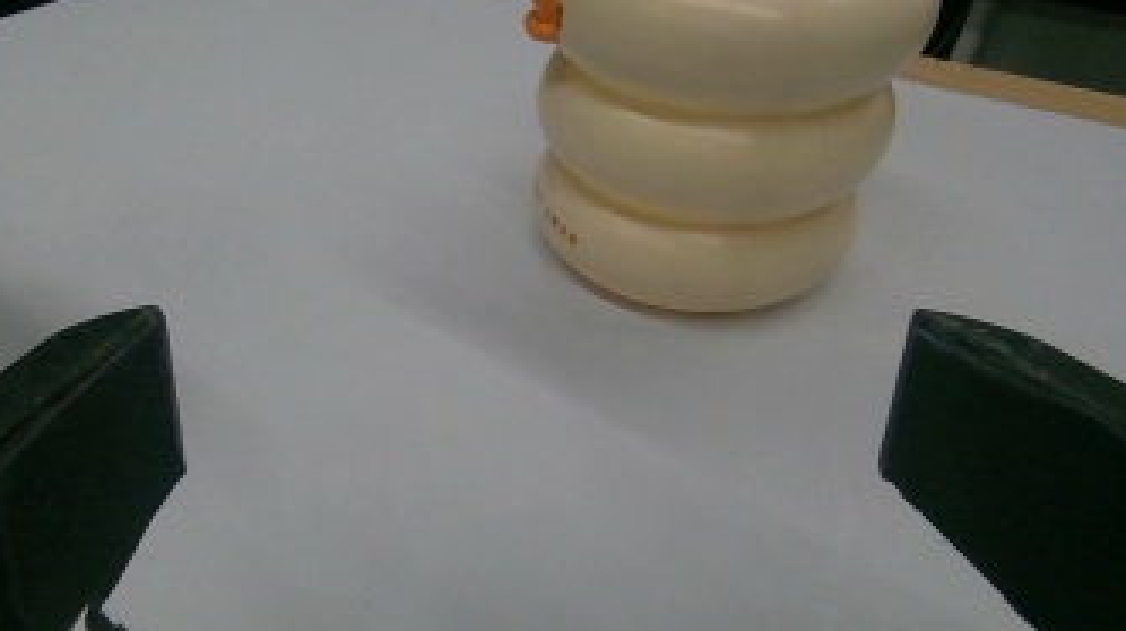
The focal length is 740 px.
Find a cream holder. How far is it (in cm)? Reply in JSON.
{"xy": [737, 18], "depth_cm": 16.6}
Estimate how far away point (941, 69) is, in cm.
41.4
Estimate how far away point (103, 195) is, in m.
0.289
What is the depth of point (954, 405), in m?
0.079
